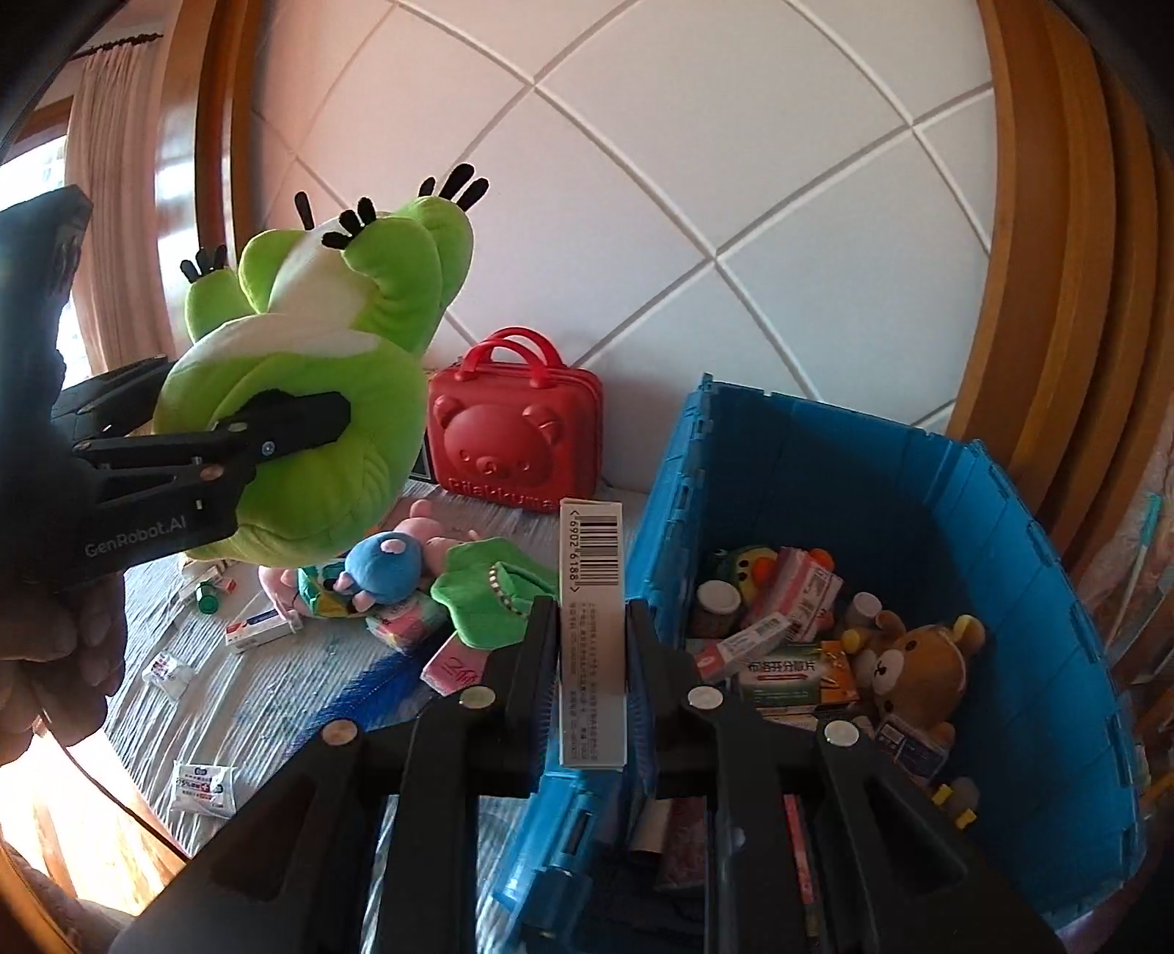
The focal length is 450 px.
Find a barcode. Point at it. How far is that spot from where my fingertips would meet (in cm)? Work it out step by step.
Where the fingertips would meet: at (590, 622), depth: about 12.9 cm
Barcode: at (596, 531), depth: about 12.3 cm
Forward = object depth - fingertip depth = 12.3 - 12.9 = -0.6 cm
Right of the fingertips: about 0.2 cm
Down from the fingertips: about -2.7 cm
Distance = sqrt(forward^2 + right^2 + down^2) = sqrt((-0.6)^2 + 0.2^2 + (-2.7)^2) = 2.8 cm
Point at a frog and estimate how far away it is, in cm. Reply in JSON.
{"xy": [340, 303], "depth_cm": 16.5}
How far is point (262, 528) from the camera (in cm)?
13.4
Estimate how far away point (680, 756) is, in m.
0.067
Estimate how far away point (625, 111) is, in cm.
50.2
